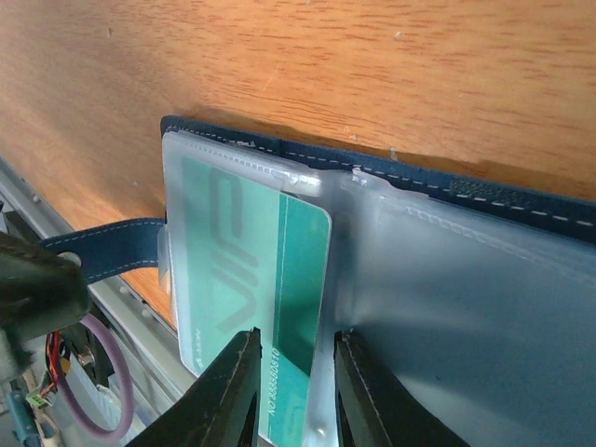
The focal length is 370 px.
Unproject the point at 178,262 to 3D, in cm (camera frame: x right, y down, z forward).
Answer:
(-4.1, 1.4, 12.8)

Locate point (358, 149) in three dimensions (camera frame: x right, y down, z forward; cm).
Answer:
(1.4, -1.6, 8.2)

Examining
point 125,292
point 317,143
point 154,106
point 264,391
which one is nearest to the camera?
point 317,143

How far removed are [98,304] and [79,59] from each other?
155 millimetres

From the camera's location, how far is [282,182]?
8.4cm

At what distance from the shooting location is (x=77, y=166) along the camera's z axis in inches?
8.22

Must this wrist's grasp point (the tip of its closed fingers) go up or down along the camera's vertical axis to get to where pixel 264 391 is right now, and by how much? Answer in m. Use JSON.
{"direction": "down", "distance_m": 0.018}

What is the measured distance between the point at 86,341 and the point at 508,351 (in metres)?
0.270

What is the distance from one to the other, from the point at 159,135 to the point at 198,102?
0.099 ft

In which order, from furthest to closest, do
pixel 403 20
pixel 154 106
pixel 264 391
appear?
pixel 154 106 → pixel 264 391 → pixel 403 20

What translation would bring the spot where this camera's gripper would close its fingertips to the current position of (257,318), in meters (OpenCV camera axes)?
(-0.011, -0.006, 0.008)

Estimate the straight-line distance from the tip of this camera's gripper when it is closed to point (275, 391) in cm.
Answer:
2.0

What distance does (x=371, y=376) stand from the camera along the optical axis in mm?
68

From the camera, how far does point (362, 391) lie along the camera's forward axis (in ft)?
0.217

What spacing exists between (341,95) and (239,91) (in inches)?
1.37

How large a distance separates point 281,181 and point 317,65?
28 millimetres

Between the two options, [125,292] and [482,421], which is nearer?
[482,421]

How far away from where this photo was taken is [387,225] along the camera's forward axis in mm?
72

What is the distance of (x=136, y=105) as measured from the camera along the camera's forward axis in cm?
14.5

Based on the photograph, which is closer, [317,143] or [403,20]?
[403,20]

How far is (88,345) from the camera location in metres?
0.250

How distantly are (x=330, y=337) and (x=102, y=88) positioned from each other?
14.8 centimetres

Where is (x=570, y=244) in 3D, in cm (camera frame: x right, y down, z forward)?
(4.2, 0.4, 5.5)

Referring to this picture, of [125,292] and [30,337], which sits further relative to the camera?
[125,292]

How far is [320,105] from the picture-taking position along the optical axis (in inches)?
3.40

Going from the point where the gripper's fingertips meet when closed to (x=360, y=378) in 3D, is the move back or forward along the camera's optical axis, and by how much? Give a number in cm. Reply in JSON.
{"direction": "back", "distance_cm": 2.7}

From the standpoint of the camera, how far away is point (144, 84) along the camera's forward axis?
0.136 metres
